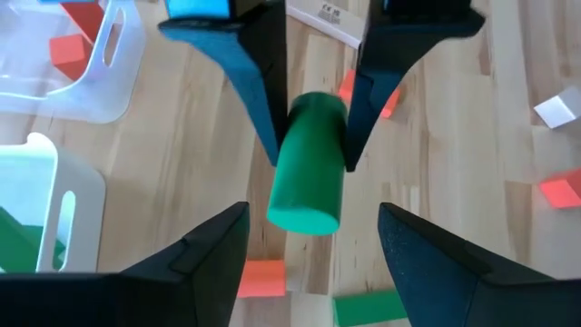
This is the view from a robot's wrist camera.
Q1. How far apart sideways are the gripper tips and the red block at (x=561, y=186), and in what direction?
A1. Probably 26.0 centimeters right.

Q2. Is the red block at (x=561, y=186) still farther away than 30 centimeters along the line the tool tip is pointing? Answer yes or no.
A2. no

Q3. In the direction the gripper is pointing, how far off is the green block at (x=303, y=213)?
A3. Approximately 0.5 centimeters.

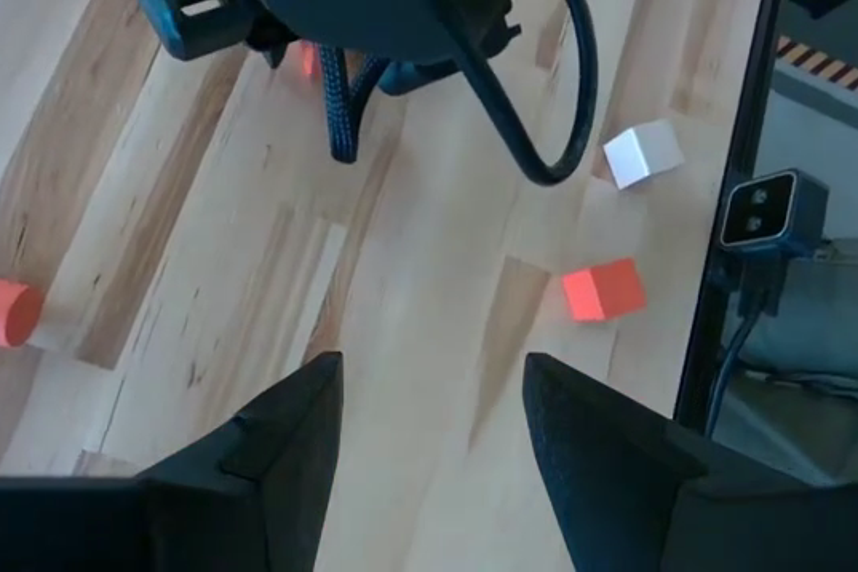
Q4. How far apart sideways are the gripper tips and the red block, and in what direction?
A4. Probably 10.5 centimeters right.

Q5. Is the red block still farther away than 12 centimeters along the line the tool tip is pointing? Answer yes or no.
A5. yes

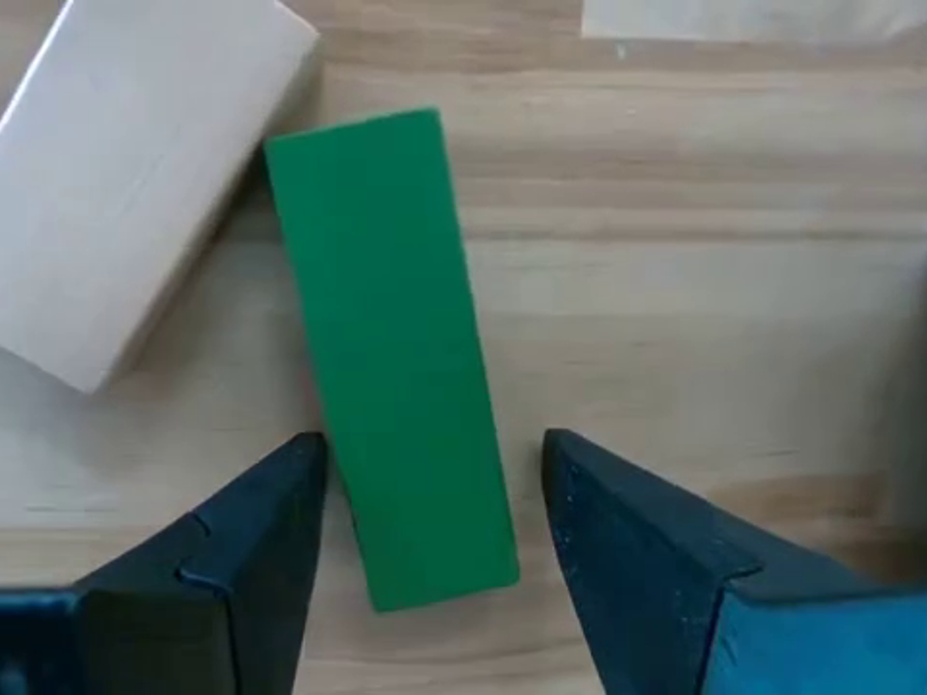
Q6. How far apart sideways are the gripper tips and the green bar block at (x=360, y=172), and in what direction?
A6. Probably 1.3 centimeters left.

